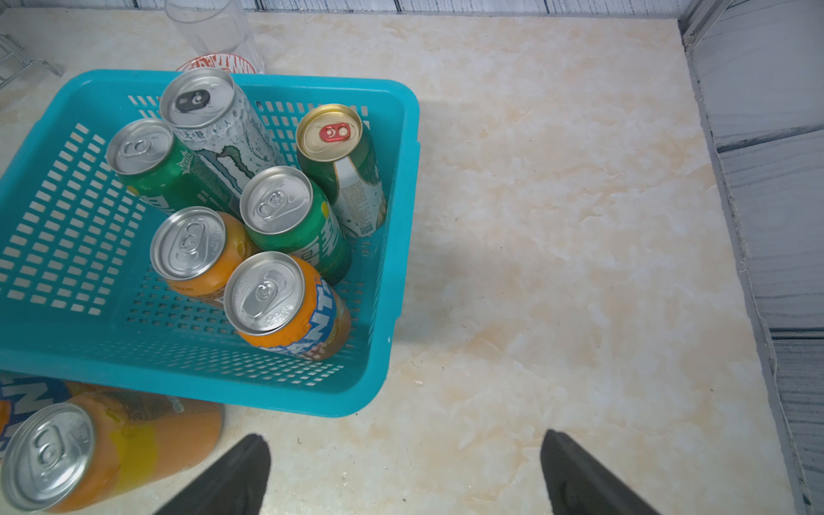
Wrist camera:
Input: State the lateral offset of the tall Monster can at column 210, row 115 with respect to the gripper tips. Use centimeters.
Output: Left by 13.6 centimeters
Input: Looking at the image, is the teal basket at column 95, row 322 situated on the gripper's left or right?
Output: Left
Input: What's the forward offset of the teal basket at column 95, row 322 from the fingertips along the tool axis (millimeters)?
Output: 173 millimeters
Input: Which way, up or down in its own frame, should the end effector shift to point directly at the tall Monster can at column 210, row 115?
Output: Up
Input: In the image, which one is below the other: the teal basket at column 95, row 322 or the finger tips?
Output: The finger tips
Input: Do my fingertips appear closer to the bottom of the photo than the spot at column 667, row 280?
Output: Yes
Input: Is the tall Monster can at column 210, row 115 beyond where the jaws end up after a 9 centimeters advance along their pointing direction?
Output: Yes
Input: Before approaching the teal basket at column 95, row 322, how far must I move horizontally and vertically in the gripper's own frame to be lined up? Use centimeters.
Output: Left by 31.6 centimeters / down by 8.4 centimeters
